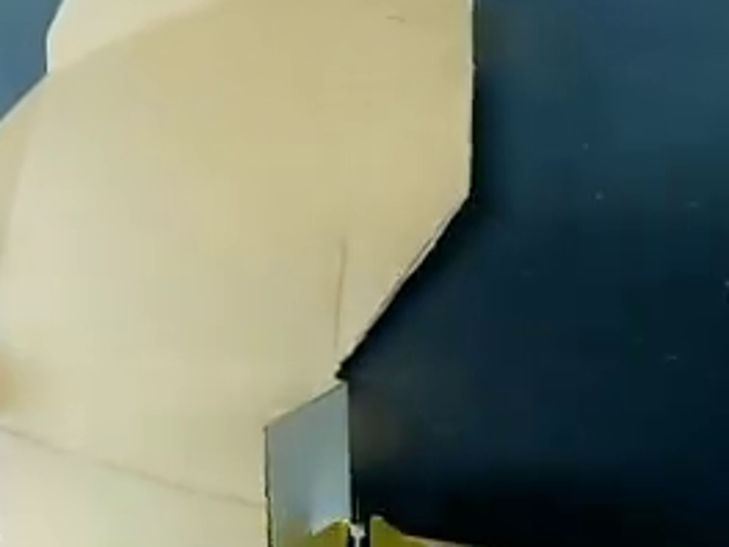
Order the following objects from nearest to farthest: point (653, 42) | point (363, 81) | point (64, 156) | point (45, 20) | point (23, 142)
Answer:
1. point (653, 42)
2. point (363, 81)
3. point (64, 156)
4. point (23, 142)
5. point (45, 20)

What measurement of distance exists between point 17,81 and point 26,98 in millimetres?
27

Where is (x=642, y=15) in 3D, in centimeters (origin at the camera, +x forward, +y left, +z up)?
(13.0, -7.2, 6.9)

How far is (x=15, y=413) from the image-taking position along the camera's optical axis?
0.22m

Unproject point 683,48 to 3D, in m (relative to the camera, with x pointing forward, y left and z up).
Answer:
(0.123, -0.080, 0.058)

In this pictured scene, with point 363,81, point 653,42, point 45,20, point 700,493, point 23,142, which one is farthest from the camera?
point 45,20

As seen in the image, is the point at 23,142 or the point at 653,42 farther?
the point at 23,142

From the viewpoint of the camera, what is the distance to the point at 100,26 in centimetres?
24.2

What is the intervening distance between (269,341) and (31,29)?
27.7 cm

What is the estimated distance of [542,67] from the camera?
140 millimetres

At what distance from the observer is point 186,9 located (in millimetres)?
211

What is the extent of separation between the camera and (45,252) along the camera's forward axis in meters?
0.23

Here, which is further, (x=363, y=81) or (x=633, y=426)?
(x=363, y=81)

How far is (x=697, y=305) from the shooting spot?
11.3cm

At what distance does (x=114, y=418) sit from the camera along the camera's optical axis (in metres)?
0.19

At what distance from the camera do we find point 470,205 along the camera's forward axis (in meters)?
0.14

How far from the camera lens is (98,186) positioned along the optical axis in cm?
21.5

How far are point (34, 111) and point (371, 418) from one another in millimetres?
240

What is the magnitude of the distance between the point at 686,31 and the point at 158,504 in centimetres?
20.9

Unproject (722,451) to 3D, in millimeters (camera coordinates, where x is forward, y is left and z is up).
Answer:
(104, -77, -37)

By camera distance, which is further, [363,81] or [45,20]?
[45,20]

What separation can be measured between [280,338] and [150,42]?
145 millimetres
